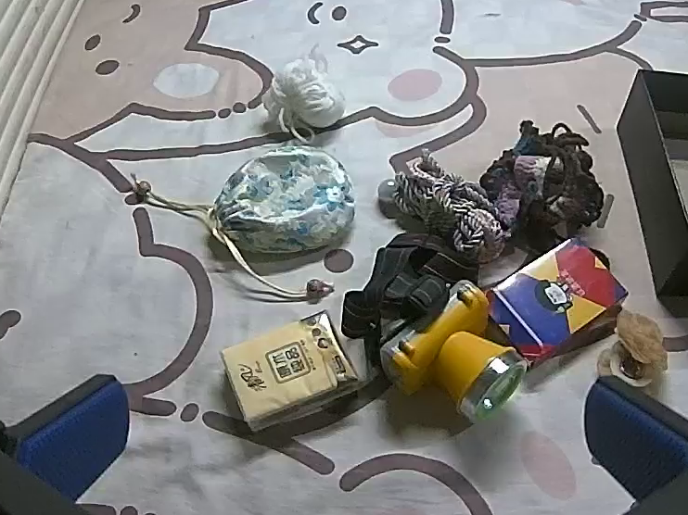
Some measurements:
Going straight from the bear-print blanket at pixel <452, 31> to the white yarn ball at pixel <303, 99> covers 20 centimeters.
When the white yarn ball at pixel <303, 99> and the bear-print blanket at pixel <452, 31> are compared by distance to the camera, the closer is the white yarn ball.
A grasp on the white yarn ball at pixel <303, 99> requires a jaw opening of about 5 centimeters.
